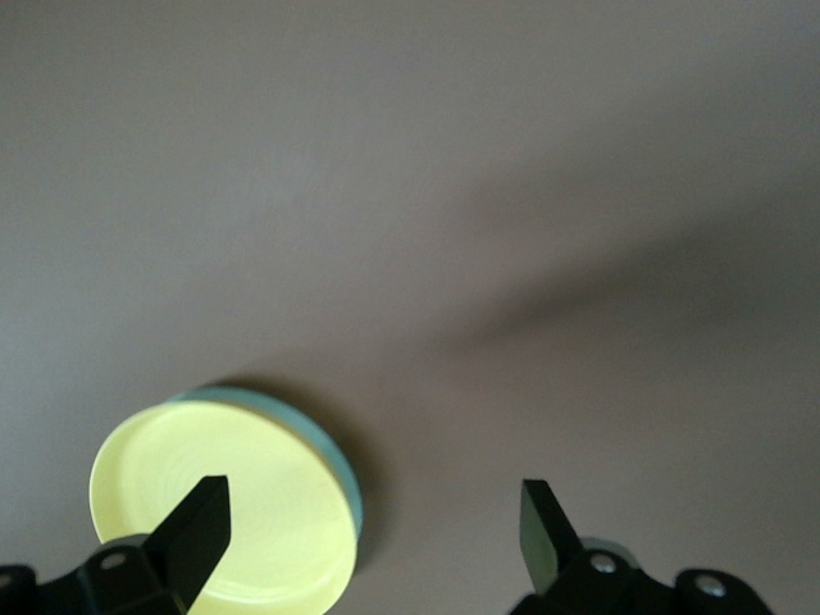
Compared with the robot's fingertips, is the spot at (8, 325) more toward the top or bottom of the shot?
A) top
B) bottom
A
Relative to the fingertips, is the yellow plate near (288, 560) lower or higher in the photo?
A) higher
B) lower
B
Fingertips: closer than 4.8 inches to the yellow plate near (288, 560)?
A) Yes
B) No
B
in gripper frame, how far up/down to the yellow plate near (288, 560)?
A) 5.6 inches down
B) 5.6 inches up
A
